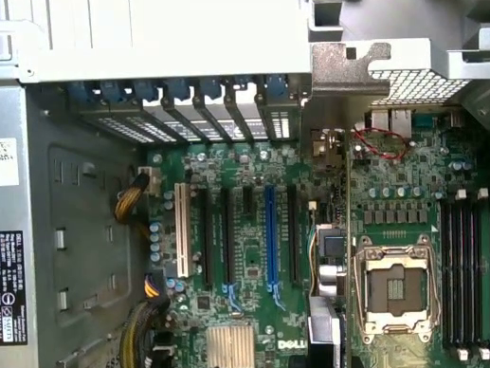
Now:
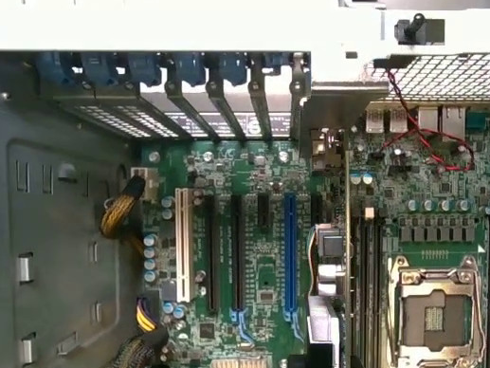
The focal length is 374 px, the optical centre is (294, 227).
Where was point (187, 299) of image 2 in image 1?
[186, 274]
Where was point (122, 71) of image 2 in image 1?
[129, 91]
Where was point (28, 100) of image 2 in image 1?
[62, 115]
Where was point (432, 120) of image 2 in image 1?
[384, 121]
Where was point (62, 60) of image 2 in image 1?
[85, 85]
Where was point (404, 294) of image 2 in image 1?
[368, 268]
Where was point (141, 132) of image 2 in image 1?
[146, 138]
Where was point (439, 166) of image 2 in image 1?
[394, 159]
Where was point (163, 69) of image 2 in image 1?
[159, 89]
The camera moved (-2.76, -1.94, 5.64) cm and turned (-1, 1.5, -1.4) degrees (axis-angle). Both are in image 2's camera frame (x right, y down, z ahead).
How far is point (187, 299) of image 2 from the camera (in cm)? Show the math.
In image 1: (186, 274)
Lens distortion: small
Corrected for the turn = (186, 274) rotated by (1, -1.5, 1.4) degrees = (174, 265)
Parallax in y = 265 - 299 = -34 px
Pixels from centre = 265 - 227 = 38 px
Depth = (focal length × move down - pixels from centre × move ahead) / parallax = (374 × (-1.94) - 38 × 5.64) / (-34) = (-725.56 - 214.32) / (-34) = -939.88 / (-34) = 27.6 cm
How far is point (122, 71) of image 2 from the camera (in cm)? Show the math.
In image 1: (129, 91)
Lens distortion: small
Corrected for the turn = (129, 91) rotated by (1, -1.5, 1.4) degrees = (120, 78)
Parallax in y = 78 - 71 = 7 px, too small to triangulate
Depth ≈ 17.7 cm
